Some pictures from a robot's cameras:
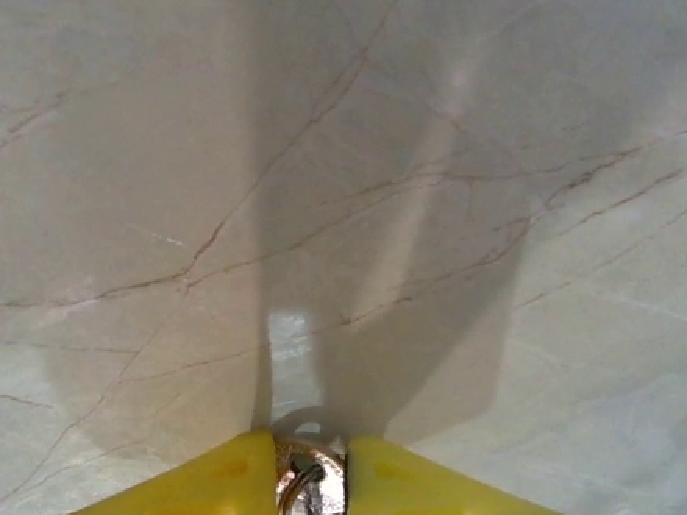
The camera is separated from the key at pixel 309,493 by 9.8 cm.
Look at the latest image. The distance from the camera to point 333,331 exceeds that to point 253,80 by 2.0 cm.
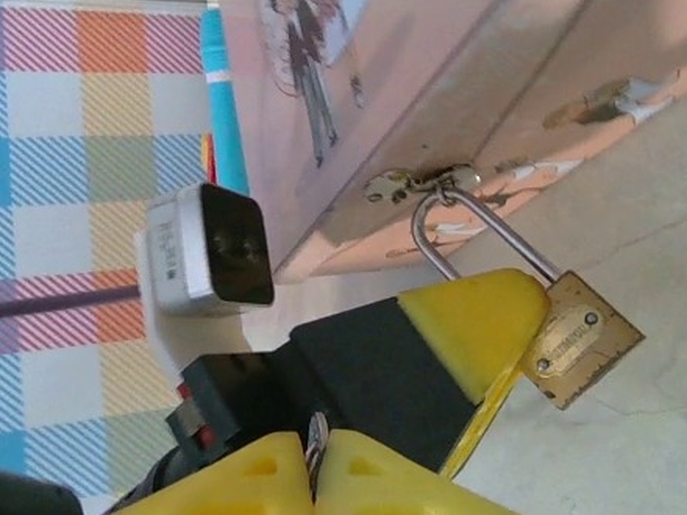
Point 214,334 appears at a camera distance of 20.3 cm.
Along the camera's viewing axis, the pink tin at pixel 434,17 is 14.1 cm out.
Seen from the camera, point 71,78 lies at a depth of 76.0 cm.
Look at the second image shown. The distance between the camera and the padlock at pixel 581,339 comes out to 16.9 cm.
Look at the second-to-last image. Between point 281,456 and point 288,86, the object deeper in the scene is point 281,456.
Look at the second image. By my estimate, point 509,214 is 25.7 cm from the camera.
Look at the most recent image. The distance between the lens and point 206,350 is 19.8 cm.
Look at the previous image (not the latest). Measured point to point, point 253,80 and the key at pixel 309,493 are 6.6 cm apart.
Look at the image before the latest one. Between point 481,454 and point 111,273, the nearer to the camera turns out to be point 111,273.
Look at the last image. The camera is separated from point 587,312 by 16.9 cm.
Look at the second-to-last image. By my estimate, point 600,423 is 10.2 cm from the camera.
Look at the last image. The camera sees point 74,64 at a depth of 76.4 cm.
